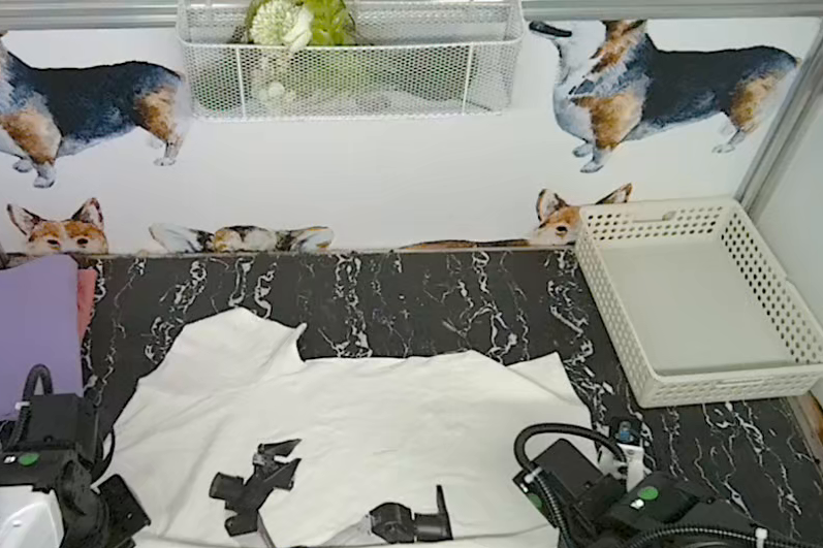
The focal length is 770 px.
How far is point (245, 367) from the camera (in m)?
1.106
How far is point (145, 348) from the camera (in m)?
1.126
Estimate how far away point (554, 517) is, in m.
0.692
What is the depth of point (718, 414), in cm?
105.0
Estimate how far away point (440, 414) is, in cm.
104.9
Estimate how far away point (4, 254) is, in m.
1.258
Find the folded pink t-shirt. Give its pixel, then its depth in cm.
(87, 279), 118.2 cm
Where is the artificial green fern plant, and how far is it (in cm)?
(298, 36), 82.7 cm
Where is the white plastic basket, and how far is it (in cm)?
(671, 272), 122.8 cm
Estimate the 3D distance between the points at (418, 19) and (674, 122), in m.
0.432
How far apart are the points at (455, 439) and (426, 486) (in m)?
0.086
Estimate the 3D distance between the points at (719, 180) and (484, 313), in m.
0.415
